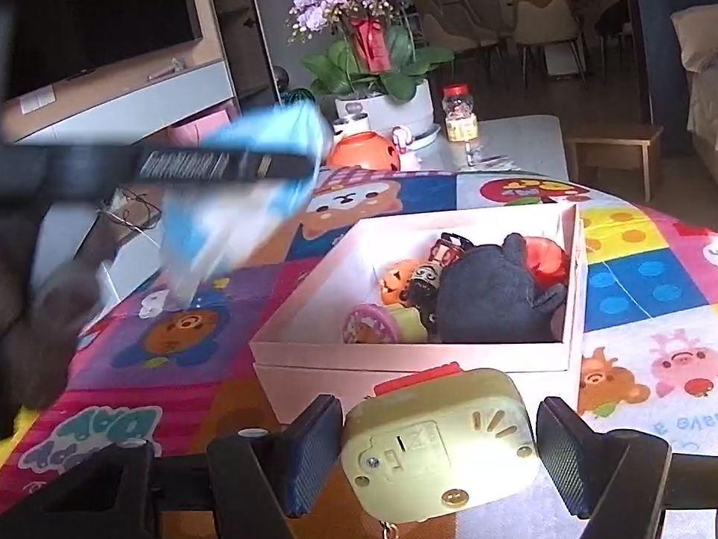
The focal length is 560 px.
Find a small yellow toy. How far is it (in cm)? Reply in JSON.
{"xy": [429, 465], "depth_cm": 12.5}
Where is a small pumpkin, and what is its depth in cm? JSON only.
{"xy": [397, 282], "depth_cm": 45.5}
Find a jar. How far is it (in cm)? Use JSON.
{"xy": [459, 114], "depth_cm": 138.0}
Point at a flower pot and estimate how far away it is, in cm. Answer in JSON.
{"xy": [403, 117], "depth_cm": 133.9}
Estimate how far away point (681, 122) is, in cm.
204.2
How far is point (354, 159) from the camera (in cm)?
104.6
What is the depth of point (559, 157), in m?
1.163
